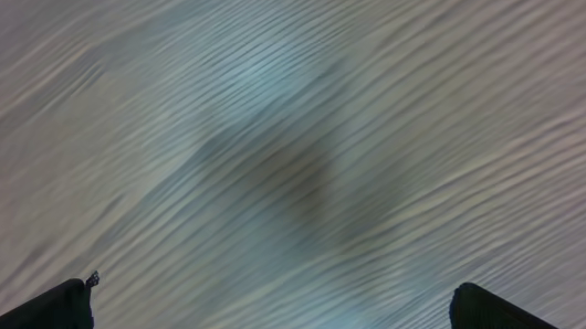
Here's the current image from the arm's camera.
Depth estimate for the spot at [313, 167], please. Use a full sentence. -> Measured from the camera, the spot at [313, 167] is 271 millimetres away.
Distance, the spot at [313, 167] to the spot at [450, 235]? Use a full sentence. -> Between the spot at [313, 167] and the spot at [450, 235], the distance is 121 millimetres.
what depth is the spot at [379, 30] at
Use a full sentence. -> The range from the camera to the spot at [379, 30] is 262 millimetres.
please estimate depth for the spot at [300, 84]
Use a full sentence. -> From where the picture was taken, the spot at [300, 84] is about 263 millimetres away.
what depth is the spot at [215, 326] at
Use a full sentence. -> The depth of the spot at [215, 326] is 280 millimetres.
Between the spot at [503, 218] and the spot at [487, 280], how far is it? Use a full sentence. -> In the real scene, the spot at [487, 280] and the spot at [503, 218] are separated by 53 millimetres, point to point.
What's the range from the camera to the spot at [450, 235]? Use a full sentence. -> Seen from the camera, the spot at [450, 235] lies at a depth of 283 millimetres.
